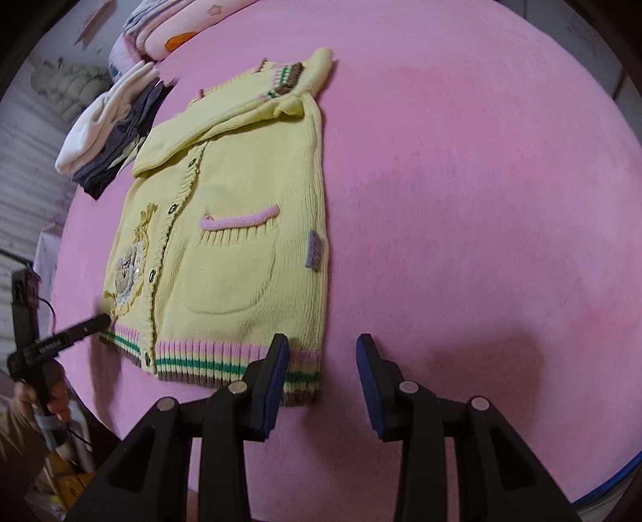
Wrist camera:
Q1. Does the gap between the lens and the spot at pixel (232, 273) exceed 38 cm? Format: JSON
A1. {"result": false}

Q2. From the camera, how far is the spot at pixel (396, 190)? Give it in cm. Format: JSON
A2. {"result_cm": 13.4}

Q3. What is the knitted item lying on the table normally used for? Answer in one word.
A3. Wearing

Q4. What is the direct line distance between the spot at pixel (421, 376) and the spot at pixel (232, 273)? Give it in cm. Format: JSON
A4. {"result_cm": 12.9}

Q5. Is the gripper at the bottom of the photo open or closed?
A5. The gripper is open.

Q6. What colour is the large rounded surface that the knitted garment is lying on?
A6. The surface is pink.

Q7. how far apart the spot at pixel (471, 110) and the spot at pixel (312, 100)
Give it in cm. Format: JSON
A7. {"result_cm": 13.5}

